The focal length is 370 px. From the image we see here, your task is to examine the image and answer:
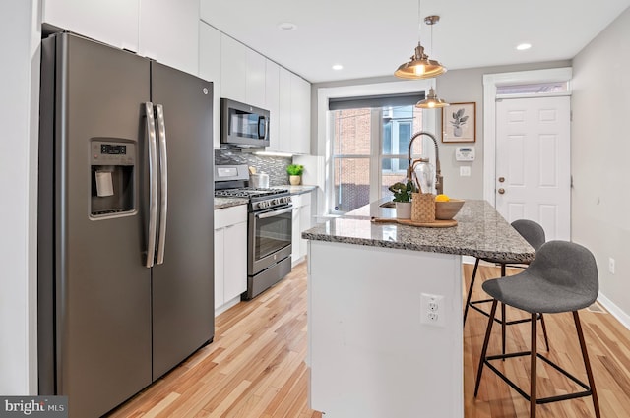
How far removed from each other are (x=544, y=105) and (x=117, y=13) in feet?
14.2

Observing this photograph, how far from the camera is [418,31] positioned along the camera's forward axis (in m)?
3.24

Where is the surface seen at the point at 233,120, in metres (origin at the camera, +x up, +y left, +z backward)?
(0.81, 0.74, -3.35)

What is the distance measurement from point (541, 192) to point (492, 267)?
1.04 m

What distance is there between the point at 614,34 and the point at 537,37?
0.59m

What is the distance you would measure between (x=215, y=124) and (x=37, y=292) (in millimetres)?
2010

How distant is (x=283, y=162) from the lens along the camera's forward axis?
16.6ft

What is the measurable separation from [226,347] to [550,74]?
4.39 metres

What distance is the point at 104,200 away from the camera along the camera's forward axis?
1.70 metres

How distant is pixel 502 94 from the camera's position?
439cm

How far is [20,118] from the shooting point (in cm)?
149

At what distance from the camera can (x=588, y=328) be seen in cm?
274

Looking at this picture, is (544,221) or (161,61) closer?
(161,61)

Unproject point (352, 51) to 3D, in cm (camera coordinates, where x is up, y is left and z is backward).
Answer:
(165, -40, -381)

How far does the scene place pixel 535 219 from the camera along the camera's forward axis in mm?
4297

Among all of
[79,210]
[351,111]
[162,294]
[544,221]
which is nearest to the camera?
[79,210]

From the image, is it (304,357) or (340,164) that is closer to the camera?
(304,357)

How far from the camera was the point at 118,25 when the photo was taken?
183 cm

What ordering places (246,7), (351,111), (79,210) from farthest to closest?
(351,111)
(246,7)
(79,210)

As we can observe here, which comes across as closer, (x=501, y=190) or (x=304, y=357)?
(x=304, y=357)

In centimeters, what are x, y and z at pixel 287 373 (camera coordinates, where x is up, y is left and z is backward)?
(-96, 16, -213)

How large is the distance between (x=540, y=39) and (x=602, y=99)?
79 centimetres

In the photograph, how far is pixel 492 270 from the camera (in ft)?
14.0
